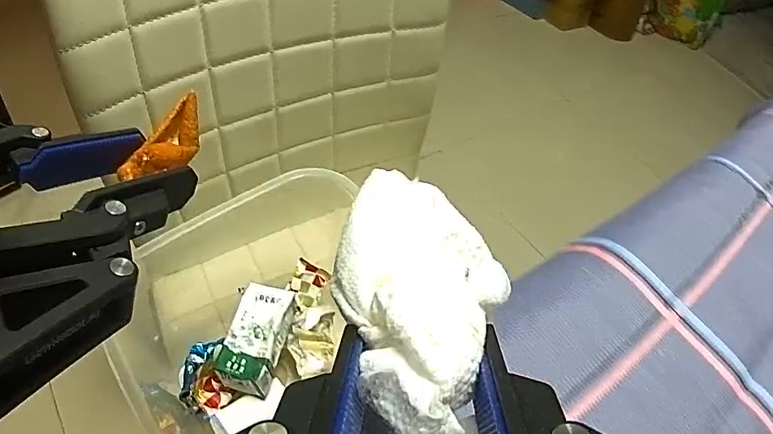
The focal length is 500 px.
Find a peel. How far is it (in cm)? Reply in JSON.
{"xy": [167, 147], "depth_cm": 17.9}
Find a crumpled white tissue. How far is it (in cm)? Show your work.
Pixel: (419, 281)
Endpoints: (332, 295), (485, 329)
Span in the image = √((485 - 332)² + (329 - 295)²) = 157 px
Physical span ≈ 3.9 cm
Distance from the camera = focal length · physical span / span in the image = 500 · 3.9 / 157 = 12.4 cm
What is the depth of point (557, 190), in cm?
140.2
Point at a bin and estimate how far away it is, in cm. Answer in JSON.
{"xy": [256, 208], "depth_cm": 44.7}
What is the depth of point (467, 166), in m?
1.417
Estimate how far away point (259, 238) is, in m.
0.478
